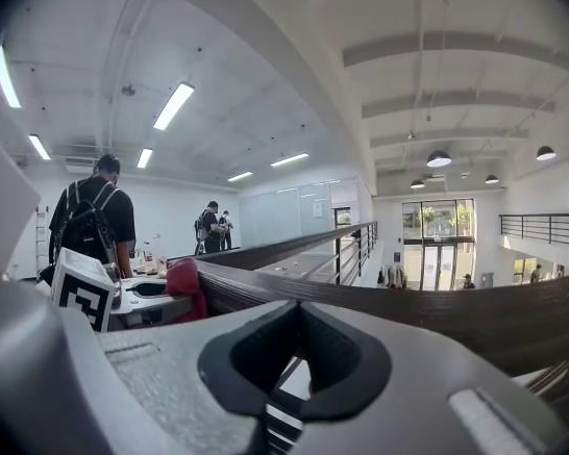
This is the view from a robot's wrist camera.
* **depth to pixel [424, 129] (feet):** 9
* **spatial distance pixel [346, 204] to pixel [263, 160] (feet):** 11
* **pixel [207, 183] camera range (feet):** 18
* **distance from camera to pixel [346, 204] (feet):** 16
